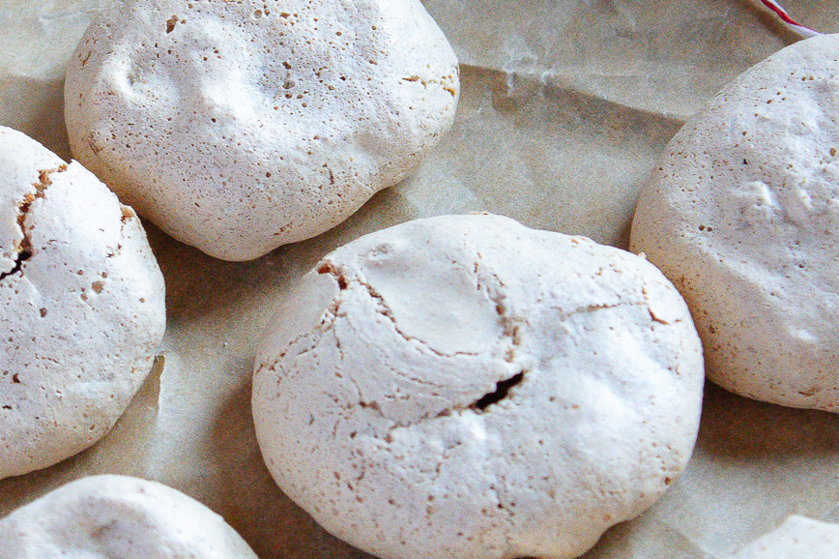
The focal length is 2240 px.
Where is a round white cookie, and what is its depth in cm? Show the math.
Location: (478, 392)
Edges: (252, 404), (700, 380)
Span in the image = √((700 − 252)² + (404 − 380)²) = 449 px
Real span ≈ 5.2 cm
Depth = focal length × real span ÷ span in the image = 2240 × 5.2 ÷ 449 = 25.9 cm
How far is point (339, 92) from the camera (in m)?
0.28
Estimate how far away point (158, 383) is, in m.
0.28
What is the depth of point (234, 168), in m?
0.28
